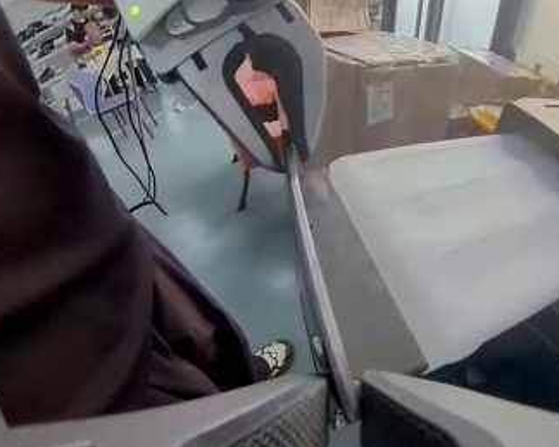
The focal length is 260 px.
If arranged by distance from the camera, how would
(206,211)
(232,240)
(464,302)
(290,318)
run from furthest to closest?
(206,211)
(232,240)
(290,318)
(464,302)

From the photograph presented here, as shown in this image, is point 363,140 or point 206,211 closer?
point 363,140

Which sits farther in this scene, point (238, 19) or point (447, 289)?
point (238, 19)

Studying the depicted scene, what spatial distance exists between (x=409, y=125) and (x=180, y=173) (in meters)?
1.563

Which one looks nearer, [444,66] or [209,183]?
[444,66]

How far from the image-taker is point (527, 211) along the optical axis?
13.9 centimetres

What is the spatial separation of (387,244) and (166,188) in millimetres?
1777

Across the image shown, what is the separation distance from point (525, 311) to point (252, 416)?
0.513ft

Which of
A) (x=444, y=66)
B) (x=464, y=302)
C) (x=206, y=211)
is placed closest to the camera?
(x=464, y=302)

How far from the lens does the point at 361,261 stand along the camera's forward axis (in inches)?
5.69

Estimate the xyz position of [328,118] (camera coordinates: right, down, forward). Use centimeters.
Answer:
(12.1, -28.1, 65.8)

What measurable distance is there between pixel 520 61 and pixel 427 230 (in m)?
1.792

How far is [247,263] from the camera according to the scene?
118.0 cm

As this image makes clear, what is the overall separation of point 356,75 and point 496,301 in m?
0.533

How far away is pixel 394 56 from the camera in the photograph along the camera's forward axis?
0.509 metres

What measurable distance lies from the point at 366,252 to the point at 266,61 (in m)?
0.171

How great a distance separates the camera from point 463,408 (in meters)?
0.050

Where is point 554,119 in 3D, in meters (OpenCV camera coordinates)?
(0.288, -0.124, 0.173)

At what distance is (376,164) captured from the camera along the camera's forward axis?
0.199m

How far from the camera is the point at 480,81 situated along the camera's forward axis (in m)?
0.924

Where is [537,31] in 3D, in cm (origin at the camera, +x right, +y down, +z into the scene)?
(130.5, -111.6, 78.9)

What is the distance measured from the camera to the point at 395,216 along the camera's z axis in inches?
6.35

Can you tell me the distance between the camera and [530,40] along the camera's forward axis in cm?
85.4
